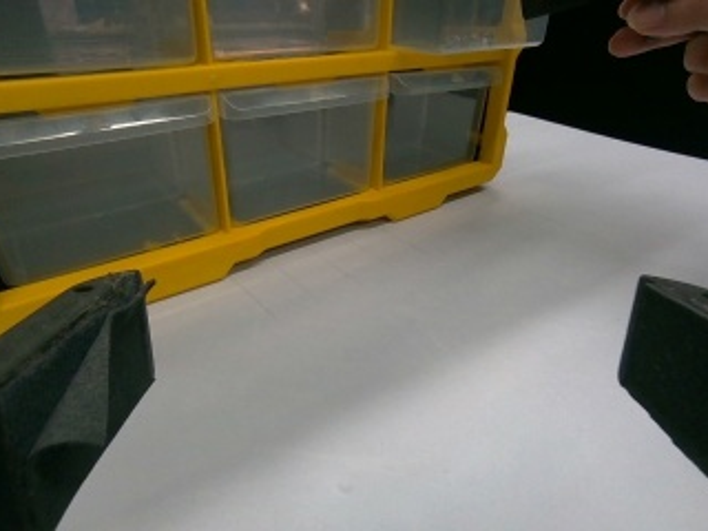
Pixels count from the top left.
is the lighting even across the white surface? No, soft shadows fall across parts of it.
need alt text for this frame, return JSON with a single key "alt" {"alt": "Wrist-camera view of a yellow-framed cabinet with clear plastic drawers on a white surface, dark gripper jaws at both sides and part of a hand at top right"}
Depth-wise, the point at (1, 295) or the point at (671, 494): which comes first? point at (671, 494)
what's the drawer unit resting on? It's sitting on a plain white surface.
